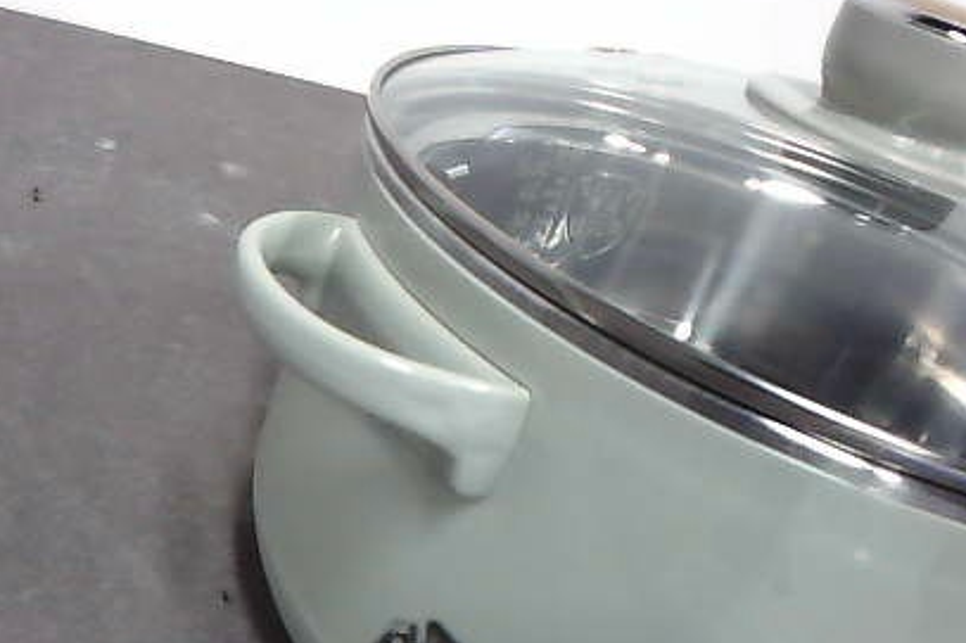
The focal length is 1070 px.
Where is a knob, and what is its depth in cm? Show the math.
Position in the image: (917, 65)
Edge pixels: (903, 134), (954, 6)
Span in the image = √((954 − 903)² + (134 − 6)²) = 138 px
Real span ≈ 3.1 cm
Distance from the camera = focal length × real span / span in the image = 1070 × 3.1 / 138 = 24.0 cm
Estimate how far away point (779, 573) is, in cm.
18.6
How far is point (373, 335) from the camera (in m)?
0.217
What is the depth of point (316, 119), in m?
0.677
